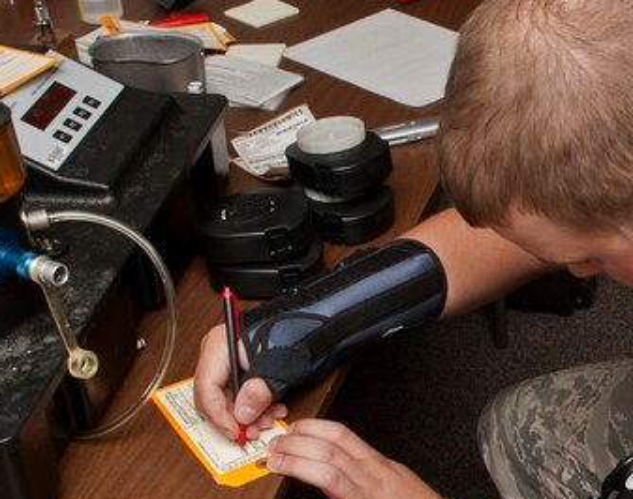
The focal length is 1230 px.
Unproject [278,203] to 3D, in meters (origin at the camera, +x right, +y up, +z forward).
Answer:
(-0.04, 0.05, 1.26)

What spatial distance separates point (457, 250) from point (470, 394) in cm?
97

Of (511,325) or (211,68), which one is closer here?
(211,68)

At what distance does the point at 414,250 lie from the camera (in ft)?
4.10

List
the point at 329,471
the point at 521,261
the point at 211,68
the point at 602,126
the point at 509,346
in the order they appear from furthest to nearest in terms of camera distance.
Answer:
1. the point at 509,346
2. the point at 211,68
3. the point at 521,261
4. the point at 329,471
5. the point at 602,126

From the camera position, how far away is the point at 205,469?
3.46 feet

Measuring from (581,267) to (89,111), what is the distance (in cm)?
55

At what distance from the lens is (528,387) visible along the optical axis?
153cm

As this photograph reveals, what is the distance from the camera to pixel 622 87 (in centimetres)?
87

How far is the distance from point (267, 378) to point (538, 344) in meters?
1.29

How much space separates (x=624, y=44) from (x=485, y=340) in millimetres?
1489

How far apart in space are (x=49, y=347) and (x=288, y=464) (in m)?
0.22

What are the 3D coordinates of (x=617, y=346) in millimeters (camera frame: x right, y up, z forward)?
(569, -182, 2279)

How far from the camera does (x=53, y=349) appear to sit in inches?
40.7

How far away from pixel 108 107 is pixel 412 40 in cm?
59

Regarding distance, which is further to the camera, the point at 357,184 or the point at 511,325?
the point at 511,325

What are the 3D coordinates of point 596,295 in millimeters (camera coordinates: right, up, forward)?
(563, -91, 2433)

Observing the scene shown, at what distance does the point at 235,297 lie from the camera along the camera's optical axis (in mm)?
1257

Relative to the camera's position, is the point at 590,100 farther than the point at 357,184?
No

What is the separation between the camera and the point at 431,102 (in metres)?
1.59

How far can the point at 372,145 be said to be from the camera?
4.32 ft

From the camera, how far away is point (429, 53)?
67.4 inches

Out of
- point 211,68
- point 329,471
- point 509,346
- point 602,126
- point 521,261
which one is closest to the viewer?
point 602,126
